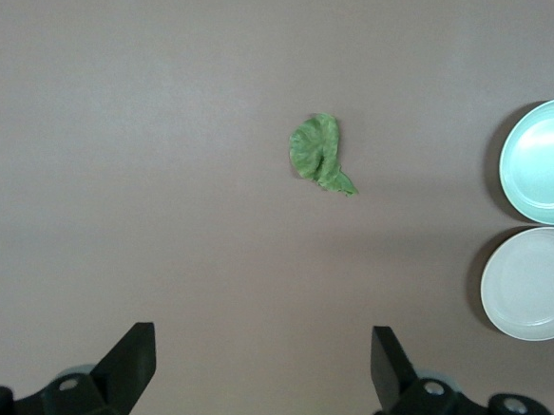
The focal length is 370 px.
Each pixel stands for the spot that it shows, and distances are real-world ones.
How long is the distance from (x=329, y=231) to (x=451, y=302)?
25.1 cm

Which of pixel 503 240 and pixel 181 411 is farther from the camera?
pixel 181 411

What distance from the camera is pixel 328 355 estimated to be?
0.659 m

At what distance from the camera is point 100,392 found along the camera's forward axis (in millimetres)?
115

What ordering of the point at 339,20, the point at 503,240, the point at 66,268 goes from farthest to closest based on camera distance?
the point at 66,268
the point at 503,240
the point at 339,20

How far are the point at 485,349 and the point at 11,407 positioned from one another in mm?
726

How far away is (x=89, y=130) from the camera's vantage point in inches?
24.04

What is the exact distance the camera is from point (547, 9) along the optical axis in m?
0.547

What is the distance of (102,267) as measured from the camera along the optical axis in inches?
25.62

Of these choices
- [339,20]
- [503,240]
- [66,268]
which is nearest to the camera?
[339,20]

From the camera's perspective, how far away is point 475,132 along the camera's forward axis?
0.582 meters

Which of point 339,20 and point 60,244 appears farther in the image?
point 60,244

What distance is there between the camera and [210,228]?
629mm

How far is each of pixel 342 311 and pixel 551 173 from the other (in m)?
0.412

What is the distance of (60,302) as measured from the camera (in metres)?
0.666

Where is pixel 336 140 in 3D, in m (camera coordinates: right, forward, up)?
(0.094, 0.576, 0.106)

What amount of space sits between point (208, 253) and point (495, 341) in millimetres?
531

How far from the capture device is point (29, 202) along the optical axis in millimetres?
637

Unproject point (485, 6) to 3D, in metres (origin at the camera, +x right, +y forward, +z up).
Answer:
(0.320, 0.550, 0.310)

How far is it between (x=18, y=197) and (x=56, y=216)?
71 mm

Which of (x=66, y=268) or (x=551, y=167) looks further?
(x=66, y=268)

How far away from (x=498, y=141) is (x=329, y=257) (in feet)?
1.098

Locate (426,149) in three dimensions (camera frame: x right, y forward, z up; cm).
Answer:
(24.3, 59.1, 9.4)
